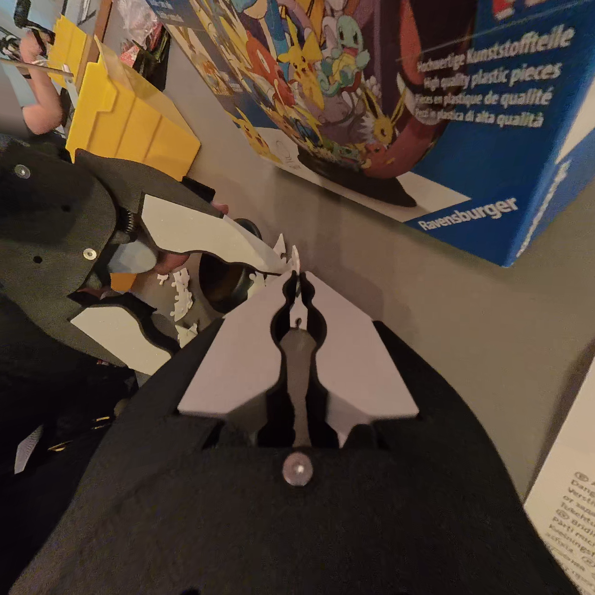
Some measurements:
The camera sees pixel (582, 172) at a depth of 7.5 cm.
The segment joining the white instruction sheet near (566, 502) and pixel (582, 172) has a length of 11.1 cm.
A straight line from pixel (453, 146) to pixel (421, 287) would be 7.3 cm long.
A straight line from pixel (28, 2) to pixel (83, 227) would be 391.2 cm long.
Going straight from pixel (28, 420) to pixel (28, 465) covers 5.4 cm.
